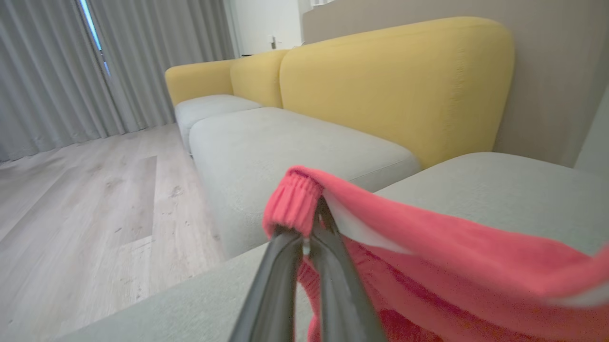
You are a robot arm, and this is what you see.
I want to know how far the point at (313, 111) is from the camera.
1.21 metres.
So how far is the point at (313, 111) from the point at (265, 31)?
1.43 metres.
Give the depth of the point at (179, 222) relative to the camera.
1.05 metres.
Looking at this photo, is the point at (119, 45) farther from the camera than the point at (130, 289)?
Yes.
Is distance camera to the point at (75, 100) smaller than 2 metres?
No.
